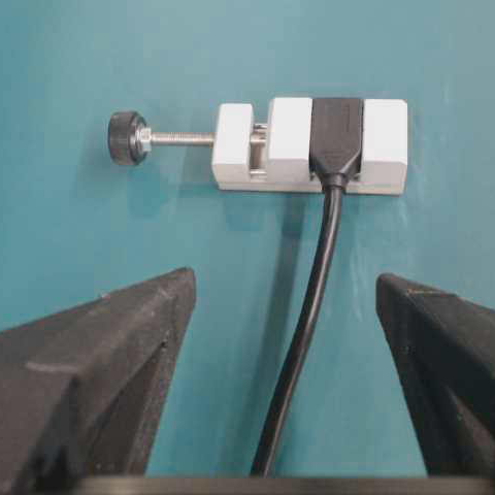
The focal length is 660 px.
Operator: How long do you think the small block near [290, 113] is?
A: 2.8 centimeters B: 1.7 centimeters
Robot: A
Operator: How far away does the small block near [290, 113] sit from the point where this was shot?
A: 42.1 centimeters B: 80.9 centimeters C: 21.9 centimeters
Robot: C
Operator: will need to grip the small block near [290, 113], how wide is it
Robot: 1.4 centimeters.
